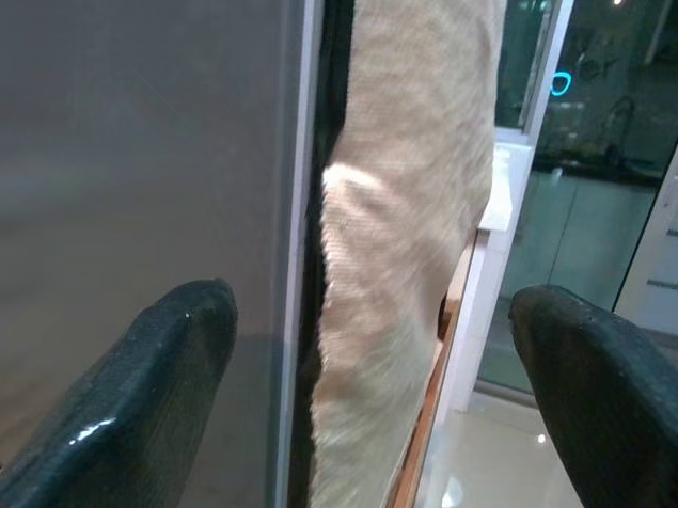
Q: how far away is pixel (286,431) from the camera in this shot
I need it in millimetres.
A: 202 mm
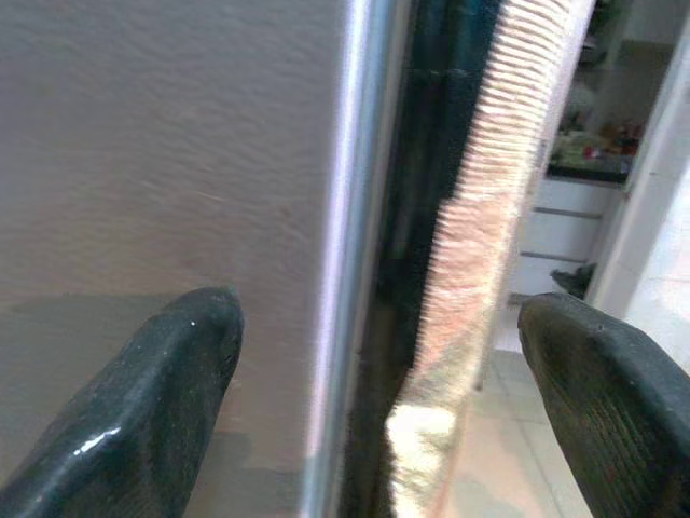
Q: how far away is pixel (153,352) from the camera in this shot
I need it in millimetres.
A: 67 mm
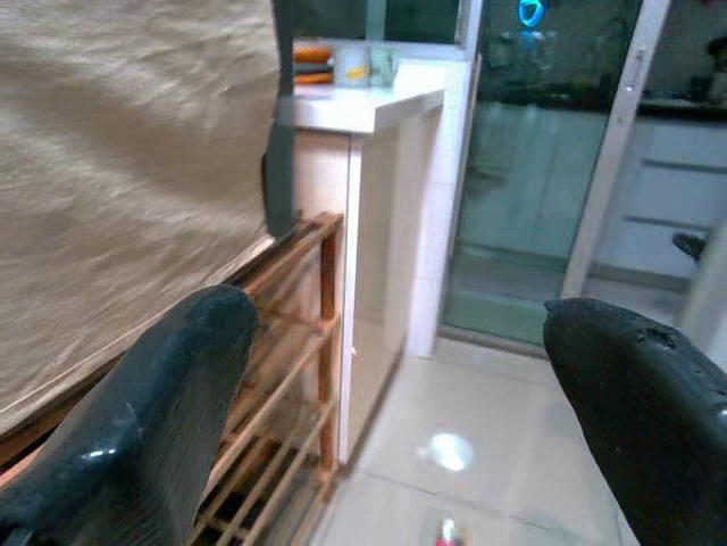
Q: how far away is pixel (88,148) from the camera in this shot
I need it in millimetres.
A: 309 mm
